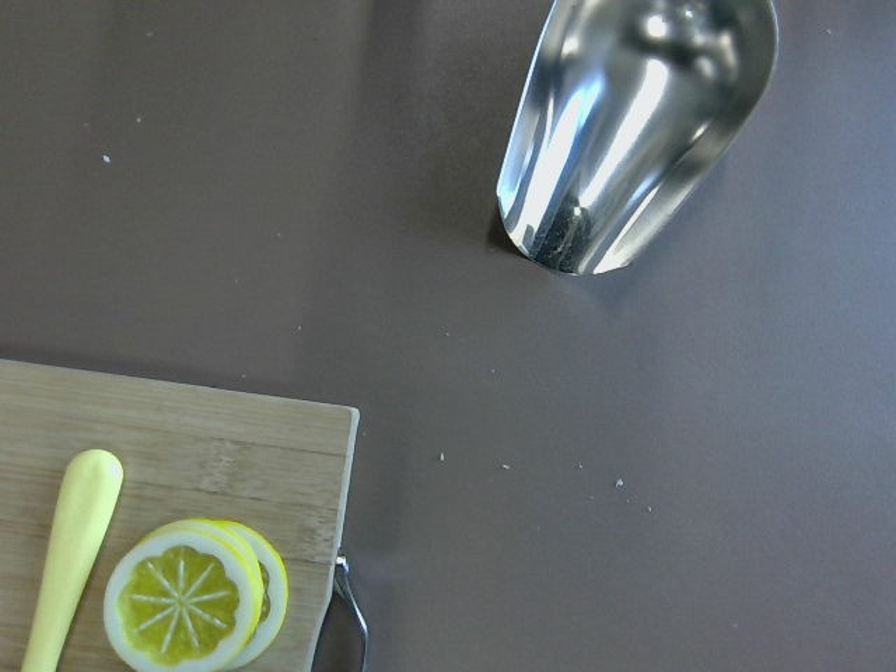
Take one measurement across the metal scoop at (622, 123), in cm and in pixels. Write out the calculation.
True span: about 9.4 cm
Endpoints: (522, 94), (723, 153)
Apparent span = sqrt((723 - 522)^2 + (153 - 94)^2) = 209 px
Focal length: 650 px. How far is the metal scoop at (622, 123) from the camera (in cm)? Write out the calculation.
Depth = focal length * true span / apparent span = 650 * 9.4 / 209 = 29.2 cm
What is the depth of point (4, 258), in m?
0.29
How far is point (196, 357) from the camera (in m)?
0.29
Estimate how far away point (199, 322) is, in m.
0.29
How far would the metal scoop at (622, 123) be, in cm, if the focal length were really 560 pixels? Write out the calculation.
Depth = focal length * true span / apparent span = 560 * 9.4 / 209 = 25.2 cm
